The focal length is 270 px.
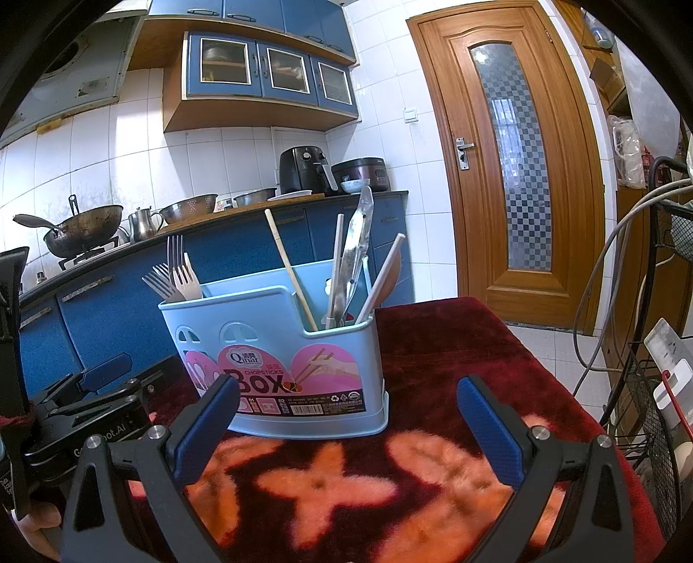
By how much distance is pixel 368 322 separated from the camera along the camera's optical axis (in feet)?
0.59

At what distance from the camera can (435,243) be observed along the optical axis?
147.3cm

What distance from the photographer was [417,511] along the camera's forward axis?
12.6 cm

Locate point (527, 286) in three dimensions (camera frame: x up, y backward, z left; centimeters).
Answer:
(8.0, -120.5, -98.0)

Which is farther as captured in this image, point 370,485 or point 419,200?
point 419,200

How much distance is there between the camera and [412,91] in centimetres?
114.4

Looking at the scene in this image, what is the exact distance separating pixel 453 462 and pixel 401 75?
1.76 meters

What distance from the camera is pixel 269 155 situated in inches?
51.13

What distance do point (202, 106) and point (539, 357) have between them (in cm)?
187.1

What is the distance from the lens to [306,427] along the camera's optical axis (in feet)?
0.69

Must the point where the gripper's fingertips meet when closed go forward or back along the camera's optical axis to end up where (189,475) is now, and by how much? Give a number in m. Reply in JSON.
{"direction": "back", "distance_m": 0.075}

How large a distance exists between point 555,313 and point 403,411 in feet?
4.63

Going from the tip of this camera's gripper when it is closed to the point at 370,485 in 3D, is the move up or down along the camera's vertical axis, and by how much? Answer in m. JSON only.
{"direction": "down", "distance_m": 0.094}

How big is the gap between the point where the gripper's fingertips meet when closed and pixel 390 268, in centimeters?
6.8

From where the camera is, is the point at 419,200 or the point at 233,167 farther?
the point at 419,200

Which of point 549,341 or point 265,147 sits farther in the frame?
point 265,147

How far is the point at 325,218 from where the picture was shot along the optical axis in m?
1.00

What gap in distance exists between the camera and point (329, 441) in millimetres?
210

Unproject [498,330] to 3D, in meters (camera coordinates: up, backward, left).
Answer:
(-0.040, -0.321, -0.206)

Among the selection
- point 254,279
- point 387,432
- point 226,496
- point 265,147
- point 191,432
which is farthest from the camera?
point 265,147

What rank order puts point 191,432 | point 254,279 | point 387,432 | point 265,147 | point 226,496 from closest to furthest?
point 191,432, point 226,496, point 387,432, point 254,279, point 265,147

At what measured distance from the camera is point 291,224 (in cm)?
87.5

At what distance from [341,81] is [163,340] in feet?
5.48

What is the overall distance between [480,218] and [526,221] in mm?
261

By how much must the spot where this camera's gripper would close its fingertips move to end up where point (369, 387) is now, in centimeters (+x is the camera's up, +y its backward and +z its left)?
(-3.0, -6.8, -1.6)

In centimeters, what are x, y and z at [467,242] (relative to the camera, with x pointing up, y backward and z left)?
(32.4, -134.5, -66.3)

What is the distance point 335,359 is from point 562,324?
1523mm
